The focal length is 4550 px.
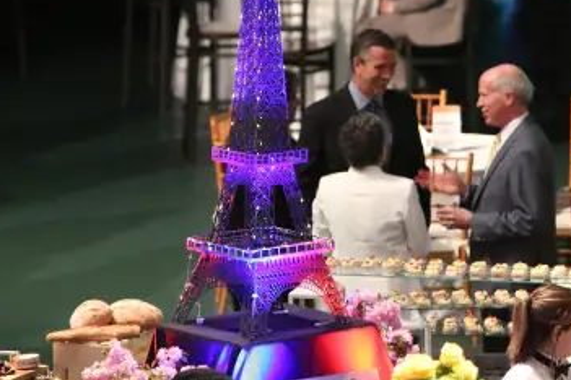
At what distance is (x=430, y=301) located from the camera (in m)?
14.1

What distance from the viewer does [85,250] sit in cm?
2136

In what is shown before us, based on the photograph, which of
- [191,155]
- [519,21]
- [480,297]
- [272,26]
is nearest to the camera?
[272,26]

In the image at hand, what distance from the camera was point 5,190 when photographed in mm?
23954

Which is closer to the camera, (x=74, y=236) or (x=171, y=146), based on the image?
(x=74, y=236)

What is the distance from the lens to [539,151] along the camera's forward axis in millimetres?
15352

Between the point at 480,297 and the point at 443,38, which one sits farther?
the point at 443,38

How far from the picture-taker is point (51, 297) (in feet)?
64.4

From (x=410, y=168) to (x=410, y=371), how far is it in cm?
680

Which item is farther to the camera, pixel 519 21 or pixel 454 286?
pixel 519 21

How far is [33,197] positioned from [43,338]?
538 centimetres

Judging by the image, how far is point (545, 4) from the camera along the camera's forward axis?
3508 cm

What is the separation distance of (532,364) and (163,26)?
16.8 meters

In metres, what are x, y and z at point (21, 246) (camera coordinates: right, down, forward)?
(-1.25, 0.27, 21.55)

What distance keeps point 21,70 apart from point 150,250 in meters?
9.91

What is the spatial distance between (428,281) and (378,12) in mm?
11330

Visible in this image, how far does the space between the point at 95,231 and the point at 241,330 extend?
1073cm

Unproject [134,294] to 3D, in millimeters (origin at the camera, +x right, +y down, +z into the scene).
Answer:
(-652, 452, 19617)

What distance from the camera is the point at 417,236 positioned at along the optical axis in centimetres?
1503

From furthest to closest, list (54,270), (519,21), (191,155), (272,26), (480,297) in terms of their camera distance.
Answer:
(519,21)
(191,155)
(54,270)
(480,297)
(272,26)

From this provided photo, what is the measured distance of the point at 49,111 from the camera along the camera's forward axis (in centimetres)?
2826

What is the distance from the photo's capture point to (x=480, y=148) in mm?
18985

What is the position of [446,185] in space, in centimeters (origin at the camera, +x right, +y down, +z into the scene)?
(56, -1, 1595)
